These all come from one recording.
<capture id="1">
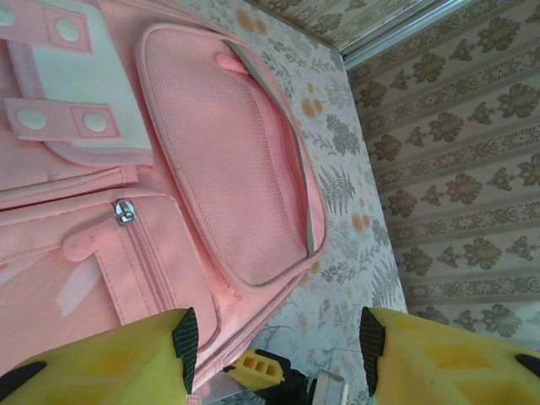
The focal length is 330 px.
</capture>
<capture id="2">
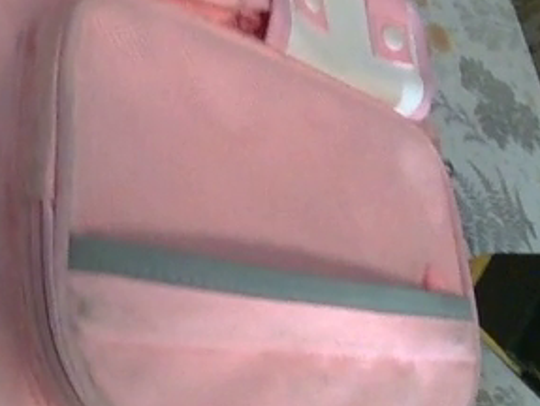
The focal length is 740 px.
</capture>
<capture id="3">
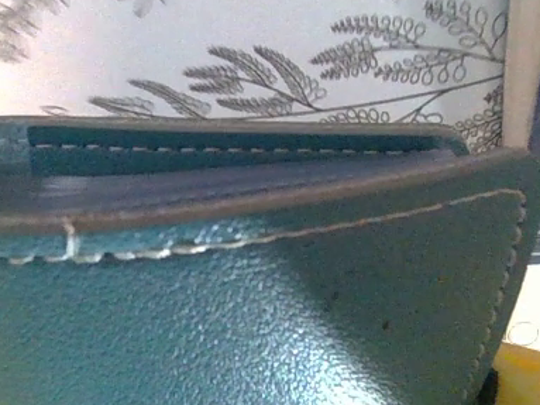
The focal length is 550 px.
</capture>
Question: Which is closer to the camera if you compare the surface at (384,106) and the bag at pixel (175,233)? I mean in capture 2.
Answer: bag at pixel (175,233)

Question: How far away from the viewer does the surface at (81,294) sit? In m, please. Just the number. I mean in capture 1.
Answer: 0.167

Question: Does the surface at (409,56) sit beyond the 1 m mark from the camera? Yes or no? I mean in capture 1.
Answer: No

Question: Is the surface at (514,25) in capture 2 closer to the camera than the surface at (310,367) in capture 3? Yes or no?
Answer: No

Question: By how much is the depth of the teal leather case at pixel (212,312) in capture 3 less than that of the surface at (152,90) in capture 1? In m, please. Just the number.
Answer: 0.177

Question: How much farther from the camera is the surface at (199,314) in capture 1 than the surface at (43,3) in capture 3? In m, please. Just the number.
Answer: 0.093

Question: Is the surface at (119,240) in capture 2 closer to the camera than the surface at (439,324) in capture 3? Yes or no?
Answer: No

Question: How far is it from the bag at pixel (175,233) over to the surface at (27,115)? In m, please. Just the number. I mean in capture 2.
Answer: 0.055

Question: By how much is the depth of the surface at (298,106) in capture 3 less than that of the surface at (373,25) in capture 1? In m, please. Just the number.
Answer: 0.638

